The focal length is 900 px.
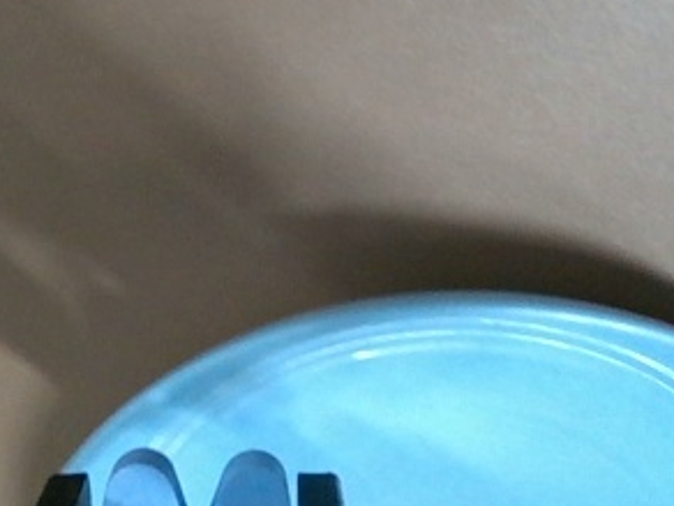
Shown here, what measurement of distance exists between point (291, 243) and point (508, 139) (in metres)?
0.047

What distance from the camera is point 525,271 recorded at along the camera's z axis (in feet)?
0.610

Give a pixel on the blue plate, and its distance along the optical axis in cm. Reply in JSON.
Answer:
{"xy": [617, 488], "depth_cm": 20.6}

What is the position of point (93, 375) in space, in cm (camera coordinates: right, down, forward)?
(-5.5, 2.7, 19.9)

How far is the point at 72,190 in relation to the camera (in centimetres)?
17.7

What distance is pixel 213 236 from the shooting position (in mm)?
182

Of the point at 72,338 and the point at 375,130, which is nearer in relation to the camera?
the point at 375,130

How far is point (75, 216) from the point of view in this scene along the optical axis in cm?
18.0

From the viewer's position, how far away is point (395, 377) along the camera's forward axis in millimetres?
191

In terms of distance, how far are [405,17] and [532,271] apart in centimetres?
5.9

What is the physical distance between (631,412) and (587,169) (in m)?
0.054

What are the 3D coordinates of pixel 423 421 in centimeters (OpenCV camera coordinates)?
(1.8, 3.6, 19.7)

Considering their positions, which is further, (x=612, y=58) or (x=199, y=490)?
(x=199, y=490)

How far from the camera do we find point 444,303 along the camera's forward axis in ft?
0.552

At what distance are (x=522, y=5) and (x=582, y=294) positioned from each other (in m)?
0.062

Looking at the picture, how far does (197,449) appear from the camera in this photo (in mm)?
195

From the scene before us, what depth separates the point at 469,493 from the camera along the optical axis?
20.8cm
